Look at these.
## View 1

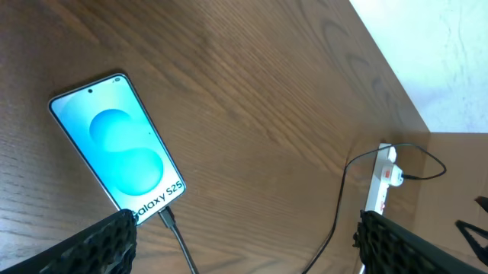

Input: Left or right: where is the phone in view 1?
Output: left
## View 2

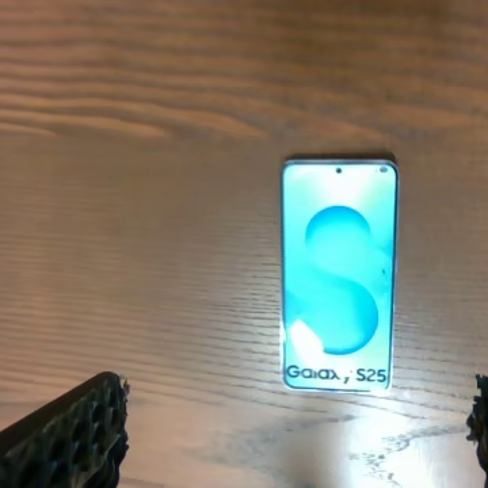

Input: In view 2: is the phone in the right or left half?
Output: right
